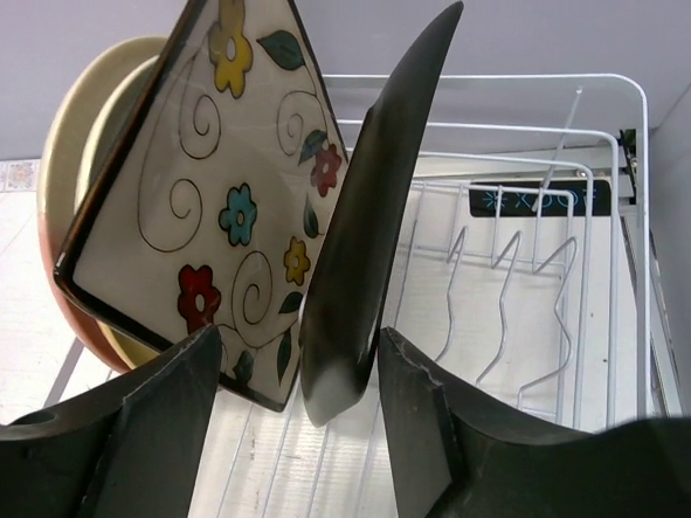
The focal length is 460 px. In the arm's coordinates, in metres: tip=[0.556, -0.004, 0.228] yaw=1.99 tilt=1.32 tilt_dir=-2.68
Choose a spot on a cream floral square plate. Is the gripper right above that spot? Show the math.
Cream floral square plate: pixel (198, 228)
Where the gripper would land: (355, 425)
Gap right in the picture ≈ -0.061 m
Gap up in the picture ≈ 0.074 m
Picture right, in the arm's axes = (cos(yaw), sin(yaw)) = (cos(1.99), sin(1.99)) = (-0.407, 0.913)
Picture up, in the arm's axes = (-sin(yaw), cos(yaw)) = (-0.913, -0.407)
Move = gap right * picture right + gap up * picture up = -0.061 * (-0.407, 0.913) + 0.074 * (-0.913, -0.407) = (-0.043, -0.086) m
Goal = tip + move = (0.556, -0.004) + (-0.043, -0.086) = (0.513, -0.090) m
Distance to move = sqrt((-0.043)^2 + (-0.086)^2) = 0.096 m
Lined up (within 0.02 m)? 0.096 >= 0.02, so no
